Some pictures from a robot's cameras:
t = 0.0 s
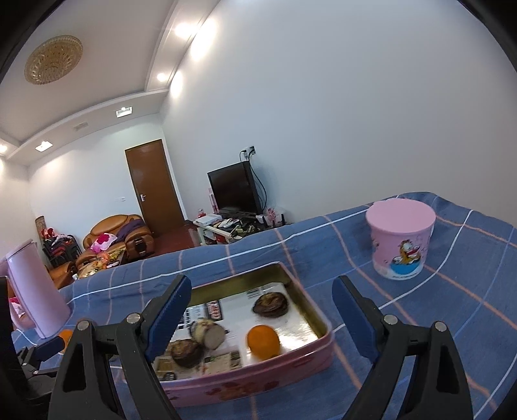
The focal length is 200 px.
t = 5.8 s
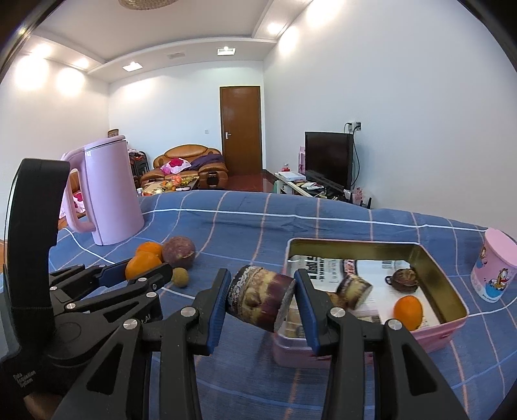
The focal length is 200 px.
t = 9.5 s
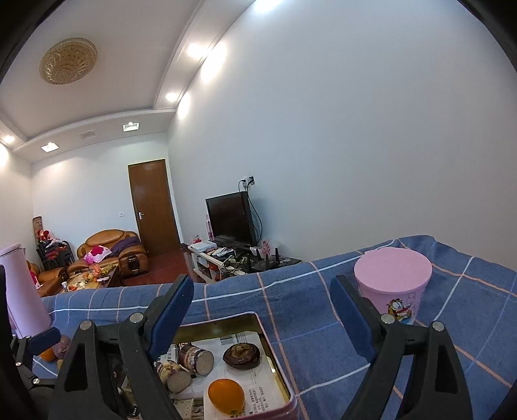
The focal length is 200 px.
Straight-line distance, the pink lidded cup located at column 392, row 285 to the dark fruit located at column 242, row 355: 7.2 inches.
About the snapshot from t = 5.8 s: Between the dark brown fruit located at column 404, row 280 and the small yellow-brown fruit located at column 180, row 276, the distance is 11.3 inches.
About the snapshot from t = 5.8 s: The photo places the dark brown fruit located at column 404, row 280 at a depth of 7.7 inches.
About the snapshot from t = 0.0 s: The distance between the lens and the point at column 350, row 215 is 12.8 inches.
